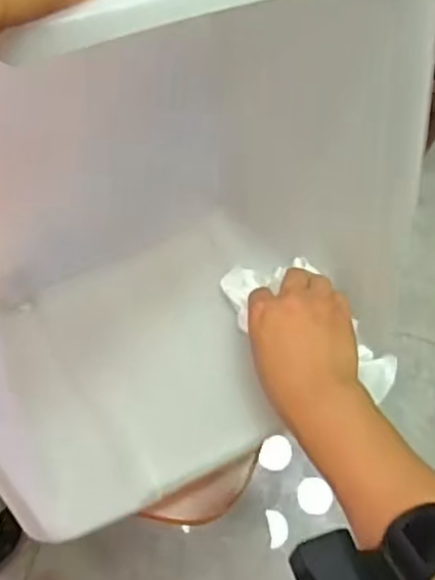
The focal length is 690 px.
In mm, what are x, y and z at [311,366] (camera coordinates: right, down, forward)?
(63, 50, 469)

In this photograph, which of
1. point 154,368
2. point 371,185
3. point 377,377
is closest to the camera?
point 371,185

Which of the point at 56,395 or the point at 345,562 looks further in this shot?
the point at 56,395

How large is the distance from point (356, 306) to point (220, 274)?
0.447 ft

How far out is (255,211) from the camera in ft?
2.13

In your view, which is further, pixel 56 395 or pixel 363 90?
pixel 56 395

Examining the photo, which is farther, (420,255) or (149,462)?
(420,255)

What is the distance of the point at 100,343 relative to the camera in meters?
0.60

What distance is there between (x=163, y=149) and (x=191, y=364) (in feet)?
0.66

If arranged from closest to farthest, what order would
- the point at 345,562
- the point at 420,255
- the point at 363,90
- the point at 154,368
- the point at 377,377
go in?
the point at 345,562
the point at 363,90
the point at 377,377
the point at 154,368
the point at 420,255

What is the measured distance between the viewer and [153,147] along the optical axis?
2.091ft

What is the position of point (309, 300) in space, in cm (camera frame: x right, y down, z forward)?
(6.8, 0.7, 51.5)

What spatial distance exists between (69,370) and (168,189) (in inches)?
7.53

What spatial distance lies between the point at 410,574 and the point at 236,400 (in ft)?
0.71

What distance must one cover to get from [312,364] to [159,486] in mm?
157

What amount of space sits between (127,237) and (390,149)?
11.77 inches

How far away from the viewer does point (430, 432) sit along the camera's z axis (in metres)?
1.28

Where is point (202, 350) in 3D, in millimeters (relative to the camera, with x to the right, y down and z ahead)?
(-13, 50, 593)

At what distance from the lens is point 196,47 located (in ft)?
1.97

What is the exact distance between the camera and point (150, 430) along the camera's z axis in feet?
1.82

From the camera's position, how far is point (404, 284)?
1.44 metres

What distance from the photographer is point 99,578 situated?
1240 millimetres

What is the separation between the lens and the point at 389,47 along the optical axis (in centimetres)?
37.8
